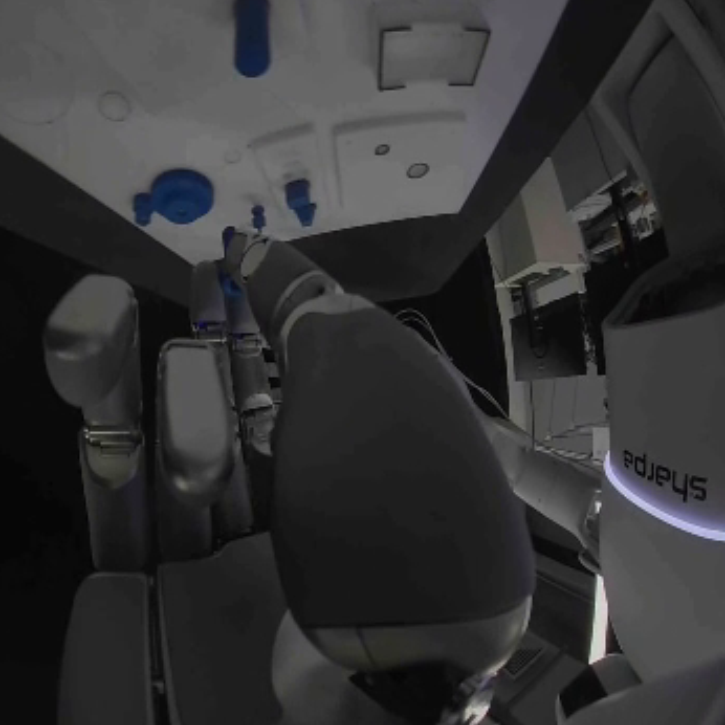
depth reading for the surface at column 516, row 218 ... 55 inches
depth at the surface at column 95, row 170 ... 5 inches
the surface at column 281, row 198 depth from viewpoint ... 10 inches
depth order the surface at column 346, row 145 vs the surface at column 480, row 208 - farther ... The surface at column 480, row 208
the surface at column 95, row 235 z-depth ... 8 inches
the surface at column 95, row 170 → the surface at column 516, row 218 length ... 68 inches
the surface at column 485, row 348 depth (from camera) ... 58 inches
